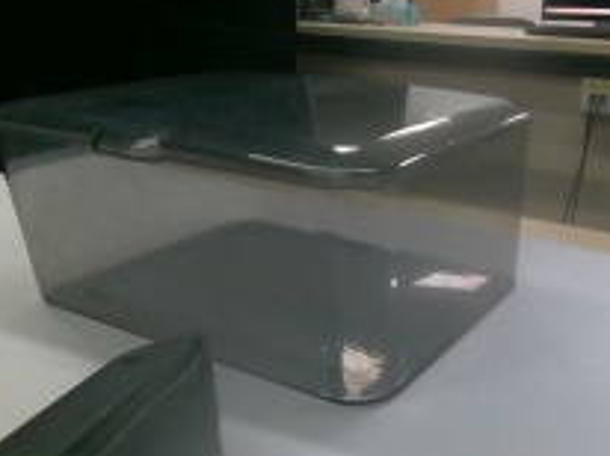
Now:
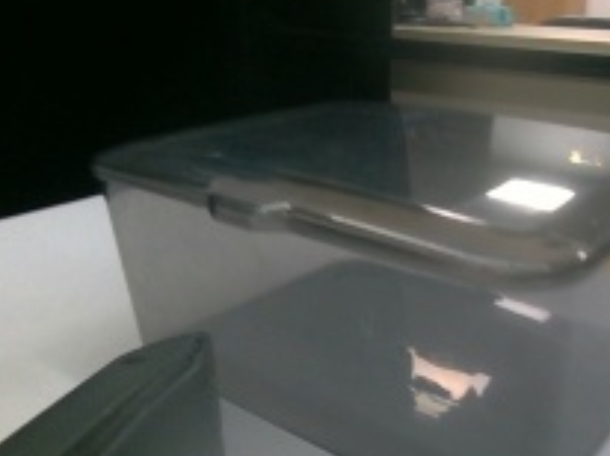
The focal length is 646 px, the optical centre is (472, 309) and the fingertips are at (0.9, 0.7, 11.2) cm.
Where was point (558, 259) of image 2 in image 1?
[382, 165]
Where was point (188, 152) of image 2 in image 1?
[74, 105]
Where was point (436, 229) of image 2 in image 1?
[285, 149]
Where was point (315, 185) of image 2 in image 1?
[187, 124]
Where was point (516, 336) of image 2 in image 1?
[356, 248]
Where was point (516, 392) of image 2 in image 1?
[353, 295]
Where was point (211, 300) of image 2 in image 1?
[106, 244]
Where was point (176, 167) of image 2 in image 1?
[62, 115]
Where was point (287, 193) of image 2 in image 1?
[160, 130]
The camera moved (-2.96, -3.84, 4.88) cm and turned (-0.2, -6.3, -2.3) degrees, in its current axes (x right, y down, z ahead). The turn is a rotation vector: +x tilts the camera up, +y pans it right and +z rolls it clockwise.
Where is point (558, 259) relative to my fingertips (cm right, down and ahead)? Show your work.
In image 1: (382, 165)
Lens distortion: small
Without the rotation = (382, 165) rotated by (0.2, 6.3, 2.3) degrees = (459, 162)
Shift in x = 459 − 558 = -99 px
Pixels from centre = 459 − 472 = -13 px
Depth = (focal length × move right − pixels from centre × move ahead) / shift = (646 × (-2.96) − (-13) × 4.88) / (-99) = (-1912.16 − (-63.44)) / (-99) = -1848.72 / (-99) = 18.7 cm
Right of the camera = (x − centre x) × depth / focal length = (558 − 472) × 18.7 / 646 = 2.5 cm
Down from the camera = (y − centre y) × depth / focal length = (259 − 309) × 18.7 / 646 = -1.4 cm
Offset = (right, down, depth) − fingertips = (2.5, -1.4, 18.7) − (0.9, 0.7, 11.2) = (1.6, -2.1, 7.5) cm
Would the fingertips close on that exact spot? no
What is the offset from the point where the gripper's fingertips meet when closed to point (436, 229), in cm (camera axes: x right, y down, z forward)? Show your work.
In image 1: (285, 149)
Lens distortion: small
Without the rotation = (285, 149) rotated by (0.2, 6.3, 2.3) degrees = (366, 145)
Shift in y = 145 − 229 = -84 px
Pixels from centre = 145 − 309 = -164 px
Depth = (focal length × move down − pixels from centre × move ahead) / shift = (646 × (-3.84) − (-164) × 4.88) / (-84) = (-2480.64 − (-800.32)) / (-84) = -1680.32 / (-84) = 20.0 cm
Right of the camera = (x − centre x) × depth / focal length = (436 − 472) × 20.0 / 646 = -1.1 cm
Down from the camera = (y − centre y) × depth / focal length = (229 − 309) × 20.0 / 646 = -2.5 cm
Offset = (right, down, depth) − fingertips = (-1.1, -2.5, 20.0) − (0.9, 0.7, 11.2) = (-2.0, -3.2, 8.8) cm
Would the fingertips close on that exact spot? no
